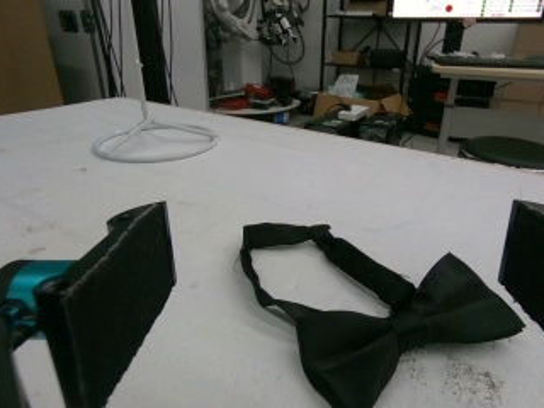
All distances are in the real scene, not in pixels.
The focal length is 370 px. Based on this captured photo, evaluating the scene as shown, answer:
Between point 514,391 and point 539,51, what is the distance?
7.977 ft

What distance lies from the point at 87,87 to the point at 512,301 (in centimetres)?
255.3

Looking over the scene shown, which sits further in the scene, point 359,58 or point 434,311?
point 359,58

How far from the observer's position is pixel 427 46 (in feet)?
9.145

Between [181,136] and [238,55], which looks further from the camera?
[238,55]

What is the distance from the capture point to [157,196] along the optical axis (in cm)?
31.3

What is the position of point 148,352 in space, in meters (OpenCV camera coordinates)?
(-0.054, 0.066, 0.167)

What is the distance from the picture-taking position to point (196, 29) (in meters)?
2.070

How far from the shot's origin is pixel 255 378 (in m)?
0.153

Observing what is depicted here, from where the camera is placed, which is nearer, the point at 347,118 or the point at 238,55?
the point at 347,118

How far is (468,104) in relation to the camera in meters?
2.312

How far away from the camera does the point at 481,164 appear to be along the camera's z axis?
37.6 centimetres

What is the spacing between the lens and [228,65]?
124.57 inches

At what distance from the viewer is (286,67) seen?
139.84 inches

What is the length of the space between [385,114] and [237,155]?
66.86 inches

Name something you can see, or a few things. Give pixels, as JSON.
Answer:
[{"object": "bow tie", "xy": [379, 320]}]

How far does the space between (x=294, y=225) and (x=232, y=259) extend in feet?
0.192

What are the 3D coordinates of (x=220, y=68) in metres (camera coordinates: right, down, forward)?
(-0.433, -1.147, 3.165)
